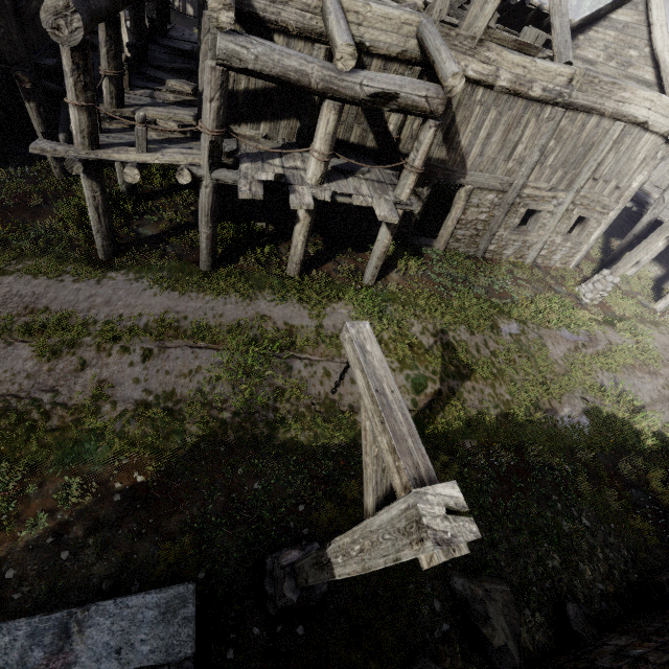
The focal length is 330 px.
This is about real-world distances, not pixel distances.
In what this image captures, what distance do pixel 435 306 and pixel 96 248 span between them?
9441 millimetres

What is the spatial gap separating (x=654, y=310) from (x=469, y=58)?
44.2 ft

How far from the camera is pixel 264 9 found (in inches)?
279

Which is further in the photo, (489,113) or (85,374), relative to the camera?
(489,113)

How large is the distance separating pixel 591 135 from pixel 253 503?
13.9m

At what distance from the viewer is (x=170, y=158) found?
272 inches

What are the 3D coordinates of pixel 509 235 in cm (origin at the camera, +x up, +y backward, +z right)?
(373, -1262, 661)

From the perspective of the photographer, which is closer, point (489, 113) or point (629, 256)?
point (489, 113)

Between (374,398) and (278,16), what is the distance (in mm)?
8943

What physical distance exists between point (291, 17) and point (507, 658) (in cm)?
1261

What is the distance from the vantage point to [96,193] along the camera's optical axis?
7.23m

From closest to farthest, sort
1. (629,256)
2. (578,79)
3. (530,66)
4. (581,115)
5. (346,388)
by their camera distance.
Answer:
(346,388) < (530,66) < (578,79) < (581,115) < (629,256)

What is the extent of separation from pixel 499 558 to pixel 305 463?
4.05 meters

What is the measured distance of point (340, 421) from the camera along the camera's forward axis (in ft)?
23.1

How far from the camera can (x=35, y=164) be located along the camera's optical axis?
1005 centimetres

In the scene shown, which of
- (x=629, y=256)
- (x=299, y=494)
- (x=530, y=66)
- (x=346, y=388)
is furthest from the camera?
(x=629, y=256)

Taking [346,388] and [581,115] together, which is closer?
[346,388]

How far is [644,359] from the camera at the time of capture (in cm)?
1143

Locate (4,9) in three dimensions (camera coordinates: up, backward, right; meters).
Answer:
(6.96, -7.17, -7.07)

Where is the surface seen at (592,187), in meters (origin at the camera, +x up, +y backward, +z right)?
(5.21, -11.86, 9.14)

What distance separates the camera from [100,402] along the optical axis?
6039 millimetres

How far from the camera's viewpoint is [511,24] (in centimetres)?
1472

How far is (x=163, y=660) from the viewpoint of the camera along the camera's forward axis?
13.1 ft
